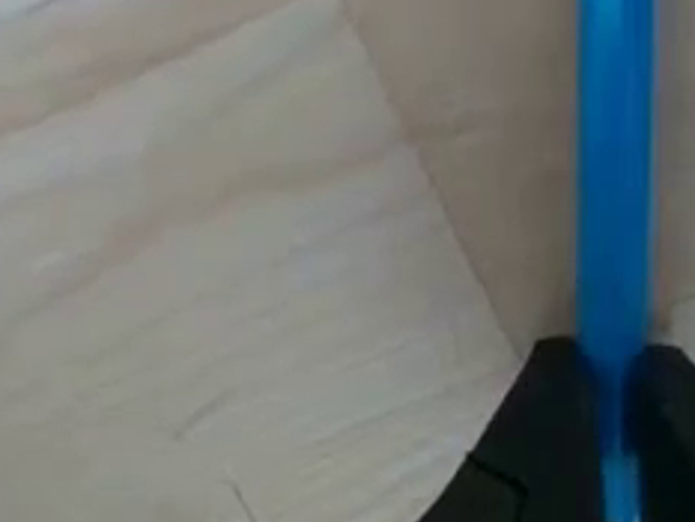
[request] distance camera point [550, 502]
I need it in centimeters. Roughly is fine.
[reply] Estimated at 7 cm.
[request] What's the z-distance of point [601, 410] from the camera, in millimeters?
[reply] The depth is 85 mm.
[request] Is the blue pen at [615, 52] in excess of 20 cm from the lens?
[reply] No
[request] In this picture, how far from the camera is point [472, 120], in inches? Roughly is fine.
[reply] Roughly 4 in.
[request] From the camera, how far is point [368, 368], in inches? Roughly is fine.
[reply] Roughly 4 in from the viewpoint.
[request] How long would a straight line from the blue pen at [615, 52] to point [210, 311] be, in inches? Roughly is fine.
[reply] About 2 in.
